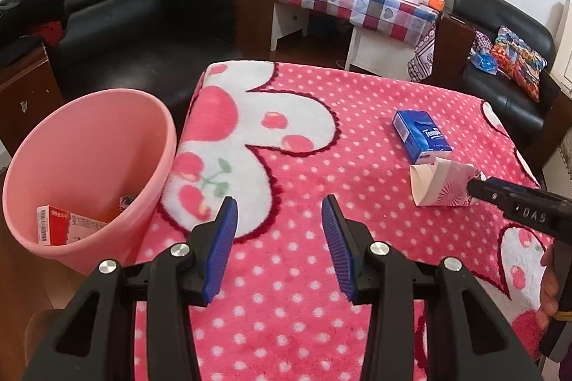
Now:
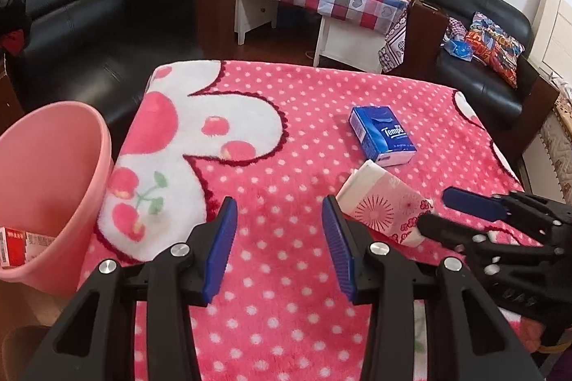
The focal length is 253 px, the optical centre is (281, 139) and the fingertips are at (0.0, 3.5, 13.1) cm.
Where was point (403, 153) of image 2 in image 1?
[441, 152]
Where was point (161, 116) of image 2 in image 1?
[221, 108]
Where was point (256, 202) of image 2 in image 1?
[316, 189]
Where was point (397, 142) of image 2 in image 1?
[436, 142]
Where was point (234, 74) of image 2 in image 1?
[287, 75]
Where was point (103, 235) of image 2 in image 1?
[168, 214]
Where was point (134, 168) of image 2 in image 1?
[199, 154]
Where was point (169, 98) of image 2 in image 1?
[227, 93]
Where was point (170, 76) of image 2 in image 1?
[226, 72]
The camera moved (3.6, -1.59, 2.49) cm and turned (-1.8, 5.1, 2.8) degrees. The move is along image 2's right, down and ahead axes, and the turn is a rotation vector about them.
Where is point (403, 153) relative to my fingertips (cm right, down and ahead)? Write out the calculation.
Match in image 1: (441, 152)
Lens distortion: significant, but it mostly cancels in the depth
With the camera's turn undone = (441, 152) rotated by (1.8, -5.1, -2.8) degrees = (411, 137)
Shift in y = 137 - 153 = -16 px
Pixels from centre = 137 - 139 = -2 px
Depth = (focal length × move down - pixels from centre × move ahead) / shift = (253 × (-1.59) - (-2) × 2.49) / (-16) = (-402.27 - (-4.98)) / (-16) = -397.29 / (-16) = 24.8 cm
Right of the camera ≈ 13.2 cm
Down from the camera ≈ 1.4 cm
From the fingertips = (right, down, depth) - fingertips = (13.2, 1.4, 24.8) - (0.0, 3.5, 13.1) = (13.2, -2.1, 11.7) cm
Would the fingertips close on that exact spot? no
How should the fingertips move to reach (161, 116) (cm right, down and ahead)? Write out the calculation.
Match in image 1: (221, 108)
Lens distortion: too large to triangulate
Estimated depth ≈ 25.9 cm
Right of the camera ≈ -13.5 cm
Down from the camera ≈ -2.7 cm
From the fingertips = (right, down, depth) - fingertips = (-13.5, -2.7, 25.9) - (0.0, 3.5, 13.1) = (-13.5, -6.2, 12.8) cm
Would the fingertips close on that exact spot? no
